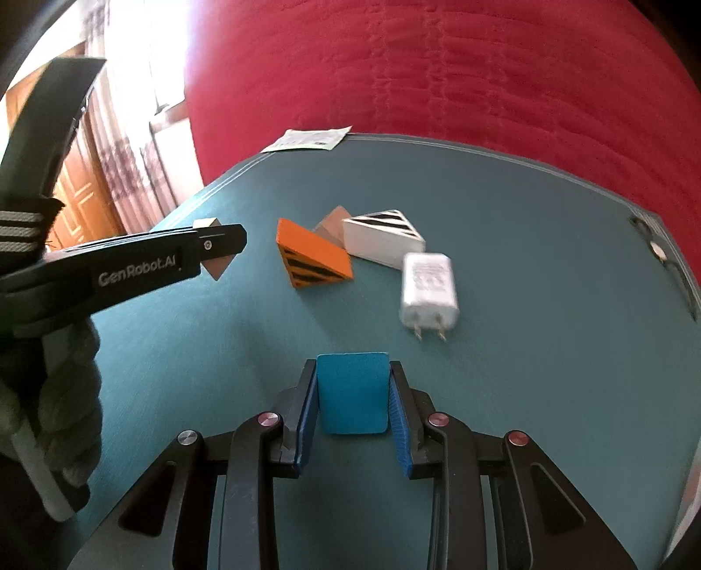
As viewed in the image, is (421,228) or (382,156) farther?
(382,156)

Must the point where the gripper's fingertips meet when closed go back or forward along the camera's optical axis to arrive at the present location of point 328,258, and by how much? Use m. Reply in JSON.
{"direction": "forward", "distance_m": 0.052}

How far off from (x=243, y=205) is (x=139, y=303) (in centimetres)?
16.1

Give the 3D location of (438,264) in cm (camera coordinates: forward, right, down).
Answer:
(15.7, 5.2, -2.0)

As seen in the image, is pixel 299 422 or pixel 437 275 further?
pixel 437 275

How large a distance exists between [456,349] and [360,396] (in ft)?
0.212

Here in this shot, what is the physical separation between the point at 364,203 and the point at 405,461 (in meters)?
0.233

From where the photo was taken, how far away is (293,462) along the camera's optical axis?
0.063 meters

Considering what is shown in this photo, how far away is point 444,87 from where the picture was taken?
329mm

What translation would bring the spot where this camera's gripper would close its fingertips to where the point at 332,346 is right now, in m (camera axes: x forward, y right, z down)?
(0.023, -0.012, -0.008)

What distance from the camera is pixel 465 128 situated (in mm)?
364

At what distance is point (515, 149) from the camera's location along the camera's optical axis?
343 mm

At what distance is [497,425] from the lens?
0.357 feet

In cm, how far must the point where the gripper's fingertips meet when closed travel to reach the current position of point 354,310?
4.8

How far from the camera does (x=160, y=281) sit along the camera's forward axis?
0.079 m

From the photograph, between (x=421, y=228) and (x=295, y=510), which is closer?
(x=295, y=510)

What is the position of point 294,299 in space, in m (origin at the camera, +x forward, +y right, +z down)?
(0.179, -0.039, 0.002)

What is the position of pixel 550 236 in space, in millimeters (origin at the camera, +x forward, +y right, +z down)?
(201, 187, -57)

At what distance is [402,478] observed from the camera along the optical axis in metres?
0.100

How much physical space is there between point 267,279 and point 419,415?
0.495 feet

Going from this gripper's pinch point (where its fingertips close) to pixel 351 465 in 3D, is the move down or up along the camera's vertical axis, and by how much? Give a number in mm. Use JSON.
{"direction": "down", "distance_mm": 40}

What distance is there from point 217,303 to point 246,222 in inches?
4.31

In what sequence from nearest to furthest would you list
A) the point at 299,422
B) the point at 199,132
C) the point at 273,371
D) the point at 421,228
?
the point at 299,422 < the point at 273,371 < the point at 421,228 < the point at 199,132

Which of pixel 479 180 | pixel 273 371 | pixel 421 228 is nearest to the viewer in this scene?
pixel 273 371

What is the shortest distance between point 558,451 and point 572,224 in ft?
0.786

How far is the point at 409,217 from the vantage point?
0.758 feet

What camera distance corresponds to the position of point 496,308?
6.16 inches
